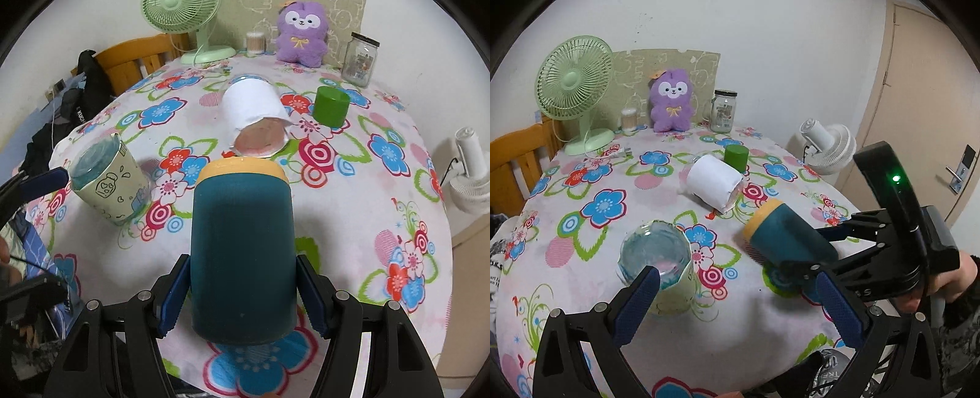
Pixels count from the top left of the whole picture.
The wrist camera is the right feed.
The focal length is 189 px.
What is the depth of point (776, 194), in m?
0.34
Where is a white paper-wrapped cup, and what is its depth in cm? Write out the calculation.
Location: (715, 184)
Edges: (703, 201), (726, 163)
Apparent span = sqrt((726 - 703)**2 + (201 - 163)**2) = 44 px
Physical span ~ 6.3 cm
Depth = focal length * physical span / apparent span = 189 * 6.3 / 44 = 27.1 cm
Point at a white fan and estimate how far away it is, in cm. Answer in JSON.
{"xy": [830, 147], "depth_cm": 75.8}
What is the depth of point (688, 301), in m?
0.16
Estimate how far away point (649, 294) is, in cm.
9.2
